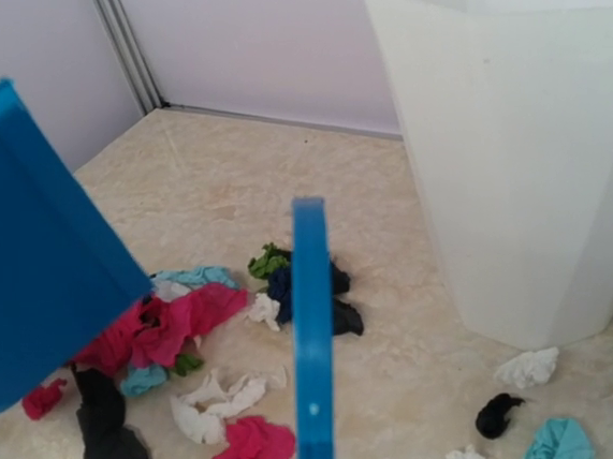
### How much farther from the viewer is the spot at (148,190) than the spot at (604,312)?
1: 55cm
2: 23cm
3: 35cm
3

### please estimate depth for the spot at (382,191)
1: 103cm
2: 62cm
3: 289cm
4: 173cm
2

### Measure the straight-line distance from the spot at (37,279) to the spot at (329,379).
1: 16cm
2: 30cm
1

